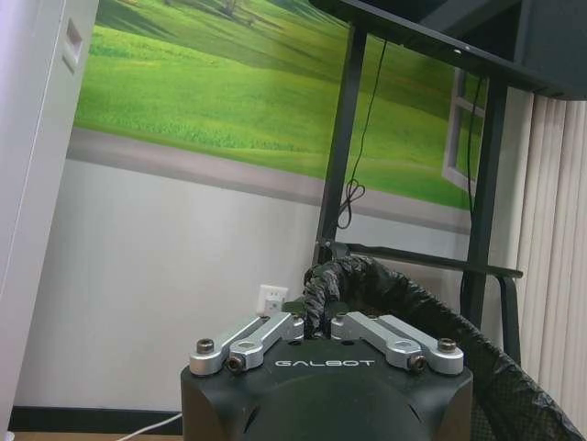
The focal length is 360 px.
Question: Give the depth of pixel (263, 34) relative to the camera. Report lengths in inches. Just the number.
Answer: 42.0

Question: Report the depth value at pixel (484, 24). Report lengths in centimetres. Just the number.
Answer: 97.6

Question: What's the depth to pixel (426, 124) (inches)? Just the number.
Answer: 47.5

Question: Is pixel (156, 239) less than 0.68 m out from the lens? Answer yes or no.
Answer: no

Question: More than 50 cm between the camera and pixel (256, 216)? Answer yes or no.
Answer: yes

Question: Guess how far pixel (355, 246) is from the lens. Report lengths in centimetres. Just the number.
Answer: 84.4

